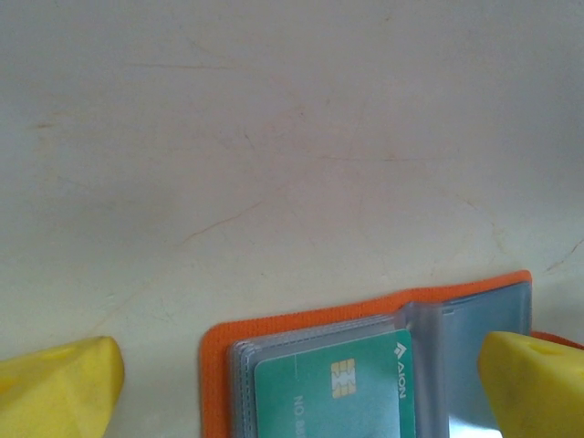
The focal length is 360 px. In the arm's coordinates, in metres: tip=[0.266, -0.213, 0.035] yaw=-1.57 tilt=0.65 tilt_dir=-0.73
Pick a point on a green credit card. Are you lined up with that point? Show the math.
Green credit card: pixel (338, 392)
Where the gripper would land if it went straight down: (282, 341)
Gap right in the picture ≈ 0.017 m
Gap up in the picture ≈ -0.017 m
Picture right, in the arm's axes = (cos(yaw), sin(yaw)) = (cos(-1.57), sin(-1.57)) = (0.001, -1.000)
Picture up, in the arm's axes = (-sin(yaw), cos(yaw)) = (1.000, 0.001)
Move = gap right × picture right + gap up × picture up = 0.017 × (0.001, -1.000) + (-0.017) × (1.000, 0.001) = (-0.017, -0.017) m
Goal = tip + move = (0.266, -0.213) + (-0.017, -0.017) = (0.249, -0.230) m
Length of the move = √((-0.017)² + (-0.017)²) = 0.024 m
Lined up (within 0.02 m)? 0.024 ≥ 0.02, so no
